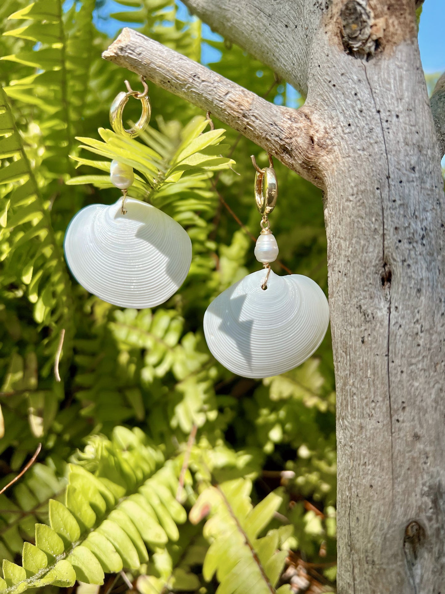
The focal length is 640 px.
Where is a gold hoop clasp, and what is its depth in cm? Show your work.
Pixel: (265, 187)
Endpoints: (266, 219), (267, 155)
Size in pixels = sqrt((267 - 266)^2 + (219 - 155)^2) = 64 px
Actual size ≈ 1.5 cm
Distance = focal length * actual size / size in pixels = 640 * 1.5 / 64 = 15.0 cm
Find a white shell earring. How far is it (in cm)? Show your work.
Pixel: (127, 237)
Endpoints: (126, 81), (133, 307)
Size in pixels = sqrt((133 - 126)^2 + (307 - 81)^2) = 226 px
Actual size ≈ 5.5 cm
Distance = focal length * actual size / size in pixels = 640 * 5.5 / 226 = 15.6 cm
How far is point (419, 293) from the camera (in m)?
0.136
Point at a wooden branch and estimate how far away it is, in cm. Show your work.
Pixel: (228, 103)
Endpoints: (116, 40), (319, 154)
Size in pixels = sqrt((319 - 116)^2 + (154 - 40)^2) = 233 px
Actual size ≈ 5.4 cm
Distance = focal length * actual size / size in pixels = 640 * 5.4 / 233 = 14.8 cm
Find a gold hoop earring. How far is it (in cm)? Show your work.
Pixel: (120, 111)
Endpoints: (121, 135), (142, 76)
Size in pixels = sqrt((142 - 121)^2 + (135 - 76)^2) = 63 px
Actual size ≈ 1.5 cm
Distance = focal length * actual size / size in pixels = 640 * 1.5 / 63 = 15.2 cm
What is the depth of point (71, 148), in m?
0.207
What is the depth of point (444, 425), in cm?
13.7
